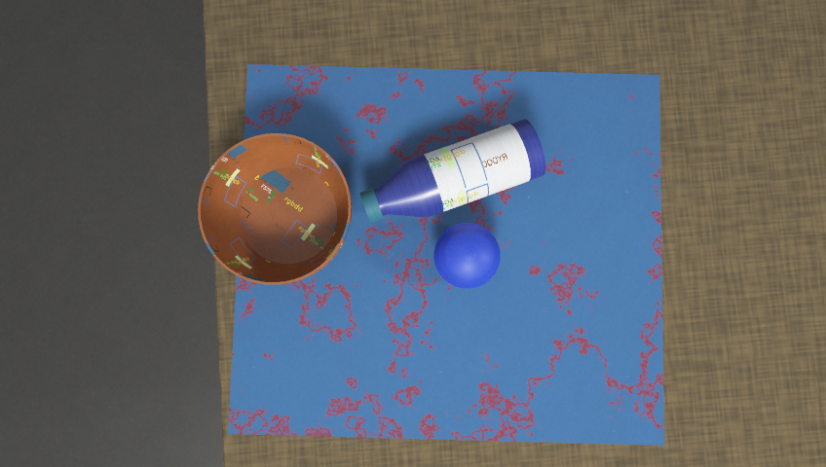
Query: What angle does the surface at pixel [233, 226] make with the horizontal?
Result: About 58°.
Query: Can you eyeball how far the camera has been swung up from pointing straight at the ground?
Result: About 5°.
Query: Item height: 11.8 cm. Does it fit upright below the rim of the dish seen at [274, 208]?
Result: No.
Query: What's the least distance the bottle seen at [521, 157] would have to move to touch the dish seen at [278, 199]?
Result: About 0.9 cm.
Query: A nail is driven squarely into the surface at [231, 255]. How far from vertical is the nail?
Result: About 74°.
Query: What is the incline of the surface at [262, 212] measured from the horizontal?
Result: About 0°.
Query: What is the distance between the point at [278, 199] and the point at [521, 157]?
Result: About 23.7 cm.
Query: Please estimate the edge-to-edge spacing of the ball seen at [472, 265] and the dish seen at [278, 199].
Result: About 8.0 cm.
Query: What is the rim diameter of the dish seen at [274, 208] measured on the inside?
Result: About 13.0 cm.
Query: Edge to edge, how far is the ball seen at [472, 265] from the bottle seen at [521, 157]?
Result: About 1.6 cm.
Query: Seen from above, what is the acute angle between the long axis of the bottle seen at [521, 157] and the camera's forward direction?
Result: About 69°.
